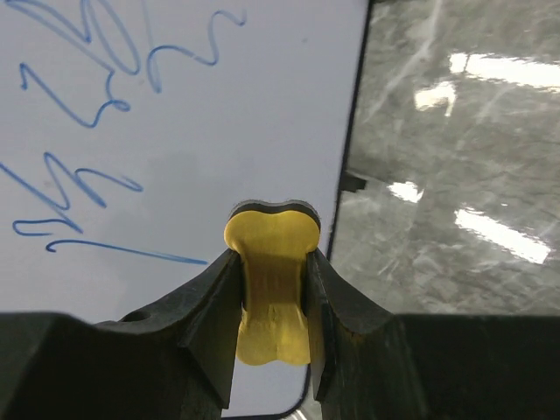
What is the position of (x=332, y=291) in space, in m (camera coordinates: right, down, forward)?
(0.012, 0.022, 0.092)

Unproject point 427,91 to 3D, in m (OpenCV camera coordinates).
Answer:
(0.106, -0.088, 0.257)

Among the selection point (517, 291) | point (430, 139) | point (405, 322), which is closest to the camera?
point (405, 322)

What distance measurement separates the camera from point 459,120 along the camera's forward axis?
9.50 inches

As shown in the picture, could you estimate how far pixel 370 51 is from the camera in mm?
290

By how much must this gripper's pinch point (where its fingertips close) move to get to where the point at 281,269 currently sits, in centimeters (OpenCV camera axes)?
(0.3, 0.5, -1.7)

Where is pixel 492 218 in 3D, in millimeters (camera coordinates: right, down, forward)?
(141, 7, 235)

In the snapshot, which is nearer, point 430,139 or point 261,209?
point 261,209

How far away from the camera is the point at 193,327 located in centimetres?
6.7

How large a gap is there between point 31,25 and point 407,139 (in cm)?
25.5

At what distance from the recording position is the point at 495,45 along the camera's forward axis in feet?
0.712

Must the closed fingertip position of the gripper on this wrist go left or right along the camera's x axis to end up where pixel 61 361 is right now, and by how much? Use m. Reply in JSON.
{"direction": "left", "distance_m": 0.017}

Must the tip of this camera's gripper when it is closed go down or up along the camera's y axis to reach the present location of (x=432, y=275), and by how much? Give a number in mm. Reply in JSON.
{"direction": "down", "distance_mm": 36}

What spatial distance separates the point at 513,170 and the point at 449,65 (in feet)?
0.280

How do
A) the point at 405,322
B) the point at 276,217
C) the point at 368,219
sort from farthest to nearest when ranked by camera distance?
1. the point at 368,219
2. the point at 276,217
3. the point at 405,322

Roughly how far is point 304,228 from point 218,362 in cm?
5.8

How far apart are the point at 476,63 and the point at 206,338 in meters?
0.245

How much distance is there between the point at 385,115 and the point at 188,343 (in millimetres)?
269

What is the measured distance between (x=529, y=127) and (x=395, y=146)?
9.7 cm

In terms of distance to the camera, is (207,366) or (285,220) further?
(285,220)

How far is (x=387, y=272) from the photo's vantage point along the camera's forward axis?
31.3cm

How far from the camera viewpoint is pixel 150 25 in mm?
206

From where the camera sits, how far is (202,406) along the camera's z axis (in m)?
0.078

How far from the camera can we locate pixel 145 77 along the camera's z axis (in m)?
0.212

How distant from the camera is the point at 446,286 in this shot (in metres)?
0.268

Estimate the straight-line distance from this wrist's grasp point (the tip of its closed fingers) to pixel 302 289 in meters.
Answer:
0.022

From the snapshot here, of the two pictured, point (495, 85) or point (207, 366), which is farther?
point (495, 85)
